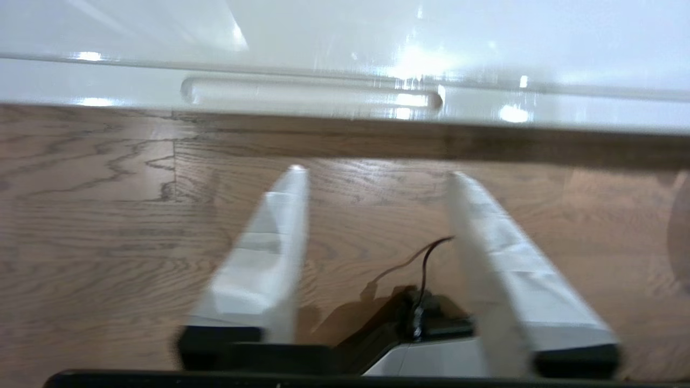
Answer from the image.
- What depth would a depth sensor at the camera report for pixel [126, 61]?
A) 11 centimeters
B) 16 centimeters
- B
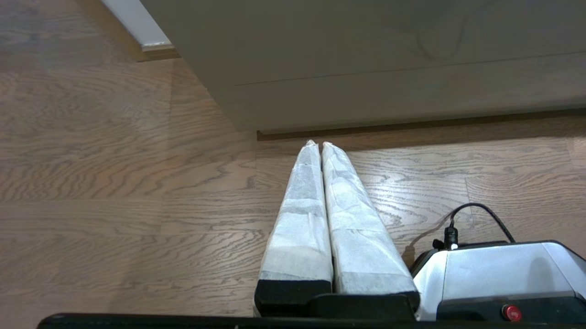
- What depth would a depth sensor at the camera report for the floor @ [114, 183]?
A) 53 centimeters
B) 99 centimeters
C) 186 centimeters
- B
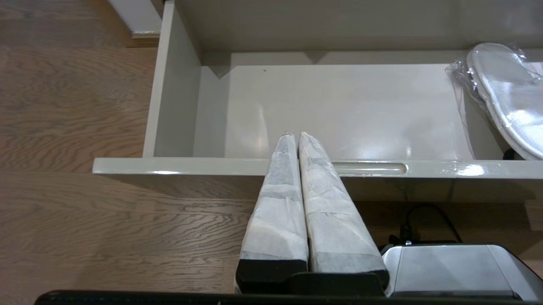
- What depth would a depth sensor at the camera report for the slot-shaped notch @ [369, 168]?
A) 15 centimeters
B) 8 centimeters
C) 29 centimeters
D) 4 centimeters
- C
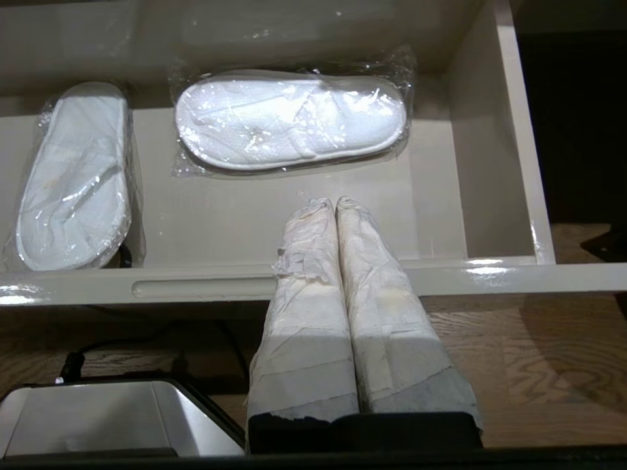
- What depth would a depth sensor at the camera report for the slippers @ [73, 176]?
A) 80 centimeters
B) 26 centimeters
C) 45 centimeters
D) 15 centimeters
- C
